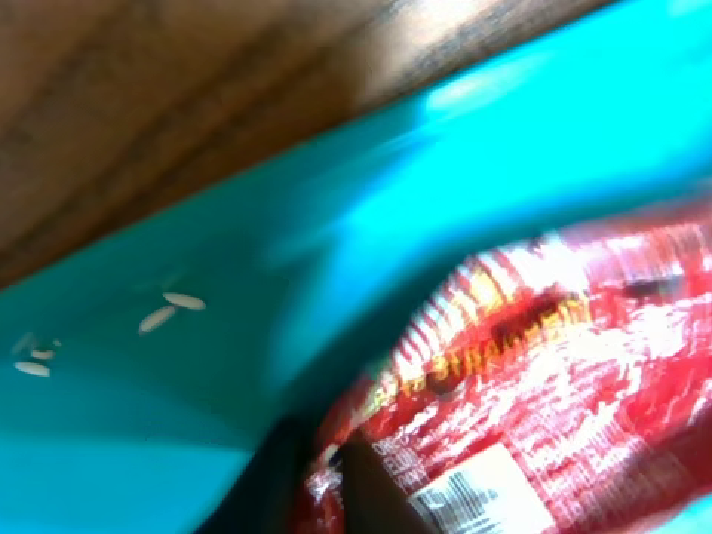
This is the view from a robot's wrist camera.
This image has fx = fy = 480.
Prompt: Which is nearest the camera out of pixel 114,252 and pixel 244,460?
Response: Between pixel 244,460 and pixel 114,252, the nearer to the camera turns out to be pixel 114,252.

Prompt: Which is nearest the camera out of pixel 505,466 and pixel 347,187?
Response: Between pixel 347,187 and pixel 505,466, the nearer to the camera turns out to be pixel 347,187.

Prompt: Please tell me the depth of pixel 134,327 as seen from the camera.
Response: The camera depth at pixel 134,327 is 80 mm.

